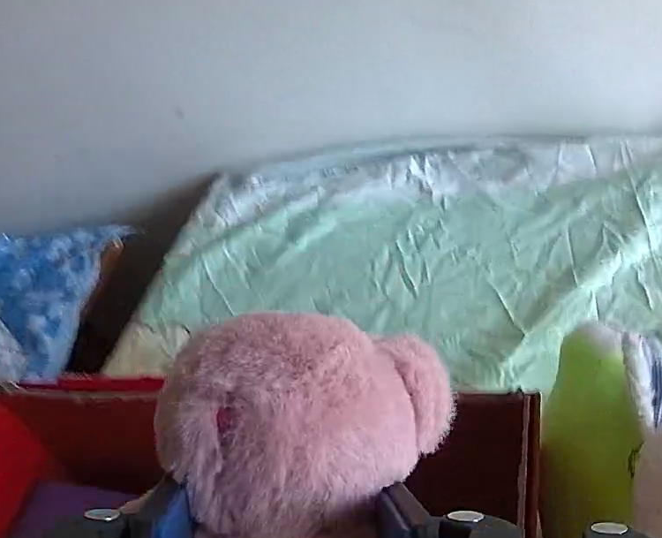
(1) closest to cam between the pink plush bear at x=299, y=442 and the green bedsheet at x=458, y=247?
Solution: the pink plush bear
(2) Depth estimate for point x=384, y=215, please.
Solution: 56.4 cm
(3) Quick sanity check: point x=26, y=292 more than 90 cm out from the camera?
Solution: no
